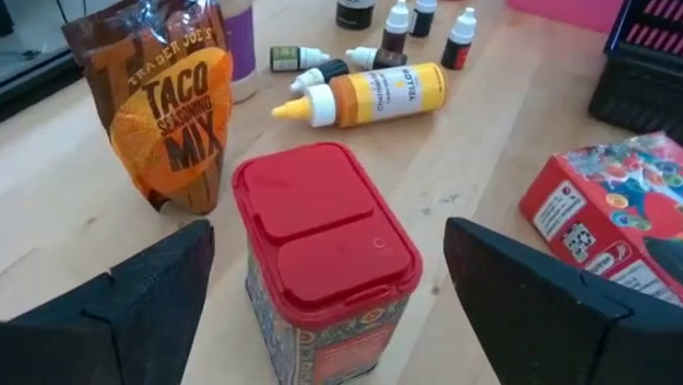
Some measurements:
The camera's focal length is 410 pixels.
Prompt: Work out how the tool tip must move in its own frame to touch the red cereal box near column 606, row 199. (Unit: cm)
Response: 13.5 centimetres to the right, 2.4 centimetres down, 7.2 centimetres forward

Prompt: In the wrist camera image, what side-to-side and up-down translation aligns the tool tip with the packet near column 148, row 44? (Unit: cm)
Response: 6.6 centimetres to the left, 4.3 centimetres up

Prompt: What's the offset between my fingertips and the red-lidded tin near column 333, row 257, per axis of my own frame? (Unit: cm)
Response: 0.3 centimetres to the right, 1.0 centimetres down, 0.3 centimetres forward

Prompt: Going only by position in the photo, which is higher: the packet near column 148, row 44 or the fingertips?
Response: The packet near column 148, row 44

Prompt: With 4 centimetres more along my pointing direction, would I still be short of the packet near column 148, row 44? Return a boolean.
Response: True

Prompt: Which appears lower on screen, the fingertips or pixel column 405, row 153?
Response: The fingertips

